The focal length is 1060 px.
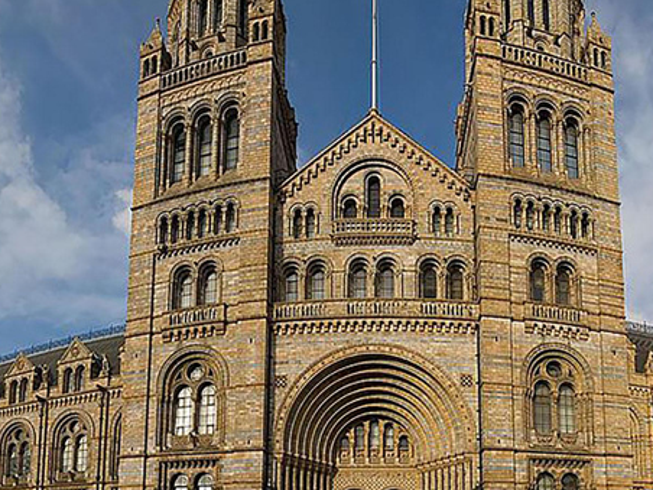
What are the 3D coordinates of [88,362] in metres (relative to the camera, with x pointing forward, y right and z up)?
(62.51, -13.84, -6.83)

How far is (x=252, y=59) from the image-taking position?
5057 centimetres

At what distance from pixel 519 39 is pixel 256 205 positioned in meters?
15.5

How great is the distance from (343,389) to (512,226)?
10.6 m

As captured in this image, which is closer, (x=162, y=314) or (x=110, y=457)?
(x=162, y=314)

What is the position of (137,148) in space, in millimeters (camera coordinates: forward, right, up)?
(52409, -9245, 4759)

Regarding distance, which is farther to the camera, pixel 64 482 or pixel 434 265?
pixel 64 482

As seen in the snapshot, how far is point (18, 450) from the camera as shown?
218ft

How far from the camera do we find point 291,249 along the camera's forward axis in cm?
4831

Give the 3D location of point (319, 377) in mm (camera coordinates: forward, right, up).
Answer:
(46126, -276, -5790)

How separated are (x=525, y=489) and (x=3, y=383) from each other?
1552 inches

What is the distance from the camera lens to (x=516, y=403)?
1786 inches

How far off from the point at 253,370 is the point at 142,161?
1274 centimetres

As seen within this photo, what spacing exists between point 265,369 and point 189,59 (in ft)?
54.6

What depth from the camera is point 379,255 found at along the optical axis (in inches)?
1883

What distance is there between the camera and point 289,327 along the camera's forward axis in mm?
46776

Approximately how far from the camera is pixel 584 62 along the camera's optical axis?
2055 inches

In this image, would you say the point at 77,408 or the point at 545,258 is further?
the point at 77,408

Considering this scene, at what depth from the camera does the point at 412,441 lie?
4780 centimetres

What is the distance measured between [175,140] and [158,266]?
6610 mm

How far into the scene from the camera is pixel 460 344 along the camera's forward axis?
4619 cm
